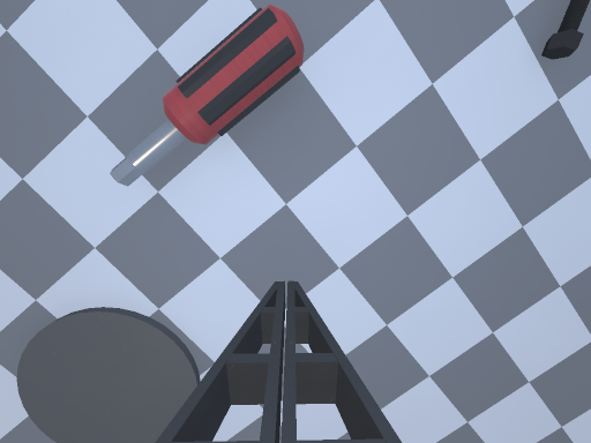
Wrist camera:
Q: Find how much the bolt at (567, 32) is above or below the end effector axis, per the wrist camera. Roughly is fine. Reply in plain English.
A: Go 97 millimetres up.
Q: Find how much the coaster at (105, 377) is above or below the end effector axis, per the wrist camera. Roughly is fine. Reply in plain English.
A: Go 57 millimetres down.
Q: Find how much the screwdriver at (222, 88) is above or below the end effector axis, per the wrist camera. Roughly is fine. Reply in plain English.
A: Go 73 millimetres up.
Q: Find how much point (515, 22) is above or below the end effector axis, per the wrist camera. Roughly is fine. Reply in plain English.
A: Go 104 millimetres up.
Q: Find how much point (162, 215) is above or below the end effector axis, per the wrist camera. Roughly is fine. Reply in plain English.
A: Go 24 millimetres up.
